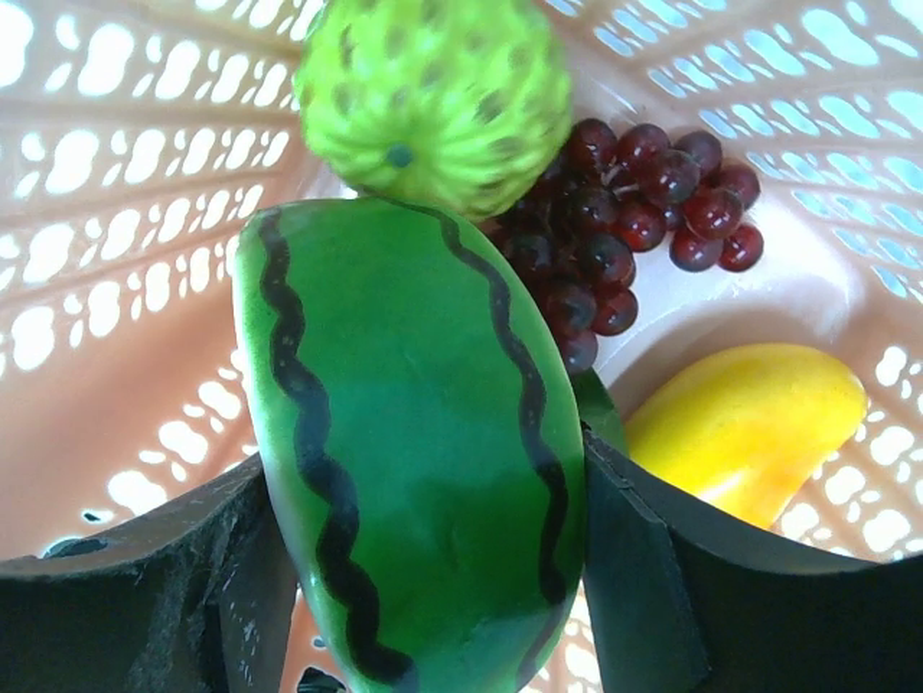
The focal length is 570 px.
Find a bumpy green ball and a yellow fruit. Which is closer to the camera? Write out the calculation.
Bumpy green ball: pixel (434, 101), depth ≈ 13.9 cm
Yellow fruit: pixel (744, 425), depth ≈ 20.4 cm
Comparison: 13.9 < 20.4
Answer: bumpy green ball
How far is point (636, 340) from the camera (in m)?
0.241
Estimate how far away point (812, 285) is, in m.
0.225
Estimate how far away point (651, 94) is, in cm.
19.5
